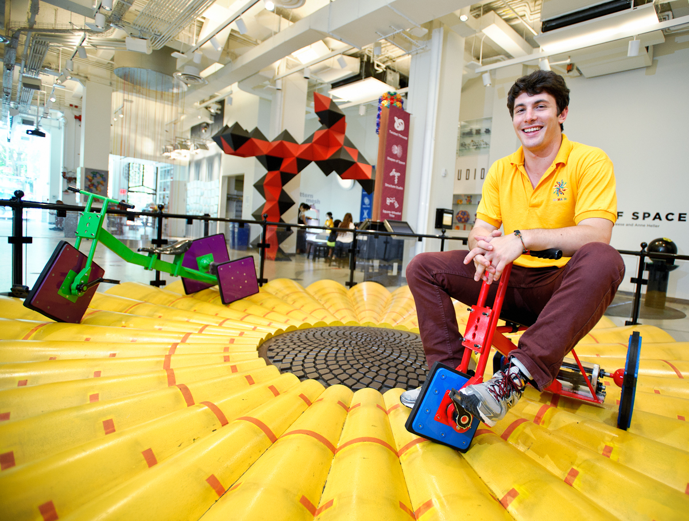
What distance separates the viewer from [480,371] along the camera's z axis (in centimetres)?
114

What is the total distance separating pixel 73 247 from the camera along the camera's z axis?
229 cm

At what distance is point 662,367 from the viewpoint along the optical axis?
6.35ft

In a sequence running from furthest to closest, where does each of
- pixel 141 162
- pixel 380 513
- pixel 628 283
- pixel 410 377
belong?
pixel 141 162 > pixel 628 283 > pixel 410 377 > pixel 380 513

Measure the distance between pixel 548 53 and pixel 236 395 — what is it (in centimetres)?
844

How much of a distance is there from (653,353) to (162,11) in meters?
8.97

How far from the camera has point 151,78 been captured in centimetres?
1082

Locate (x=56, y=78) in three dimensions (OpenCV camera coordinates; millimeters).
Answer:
(-8062, -5080, 10203)

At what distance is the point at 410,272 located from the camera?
1469mm

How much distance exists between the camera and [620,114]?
748 centimetres

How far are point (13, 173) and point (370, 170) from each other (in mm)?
10602

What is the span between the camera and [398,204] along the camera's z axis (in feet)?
23.7

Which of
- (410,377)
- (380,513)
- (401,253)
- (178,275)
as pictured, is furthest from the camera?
(401,253)

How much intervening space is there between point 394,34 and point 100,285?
20.1ft

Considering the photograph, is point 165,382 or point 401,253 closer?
point 165,382

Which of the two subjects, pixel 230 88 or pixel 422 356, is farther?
pixel 230 88

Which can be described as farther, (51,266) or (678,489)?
(51,266)

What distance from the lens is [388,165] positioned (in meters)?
6.94

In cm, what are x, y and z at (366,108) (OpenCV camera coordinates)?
(77, -544, 1304)

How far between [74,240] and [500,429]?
11.6 feet

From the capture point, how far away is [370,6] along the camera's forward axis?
5.87m

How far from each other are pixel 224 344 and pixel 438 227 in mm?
5748

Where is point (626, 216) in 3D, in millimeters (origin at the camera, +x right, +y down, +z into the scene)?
(5727, -887, 7410)
